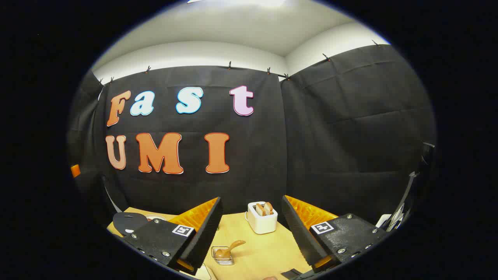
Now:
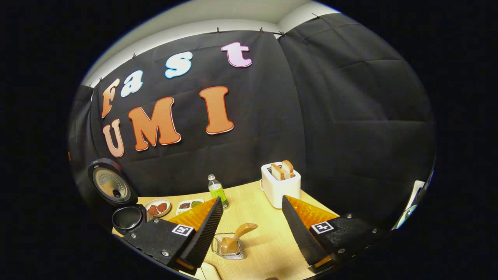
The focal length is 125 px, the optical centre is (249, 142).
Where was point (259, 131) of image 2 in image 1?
[249, 174]
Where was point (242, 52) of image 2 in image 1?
[247, 98]
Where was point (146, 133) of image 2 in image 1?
[152, 160]
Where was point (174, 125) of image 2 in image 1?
[178, 159]
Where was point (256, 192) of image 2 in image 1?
[242, 221]
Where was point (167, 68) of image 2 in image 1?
[178, 101]
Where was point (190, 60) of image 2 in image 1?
[200, 98]
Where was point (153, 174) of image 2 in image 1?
[152, 195]
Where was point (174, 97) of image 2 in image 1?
[182, 134]
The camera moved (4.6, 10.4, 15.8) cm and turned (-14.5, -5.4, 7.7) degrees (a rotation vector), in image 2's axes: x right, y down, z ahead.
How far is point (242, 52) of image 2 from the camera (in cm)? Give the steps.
Match in image 1: (247, 98)
Lens distortion: too large to triangulate
Depth by eye ≈ 63.9 cm
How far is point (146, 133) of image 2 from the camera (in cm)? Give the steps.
Match in image 1: (152, 160)
Lens distortion: too large to triangulate
Depth by eye ≈ 56.9 cm
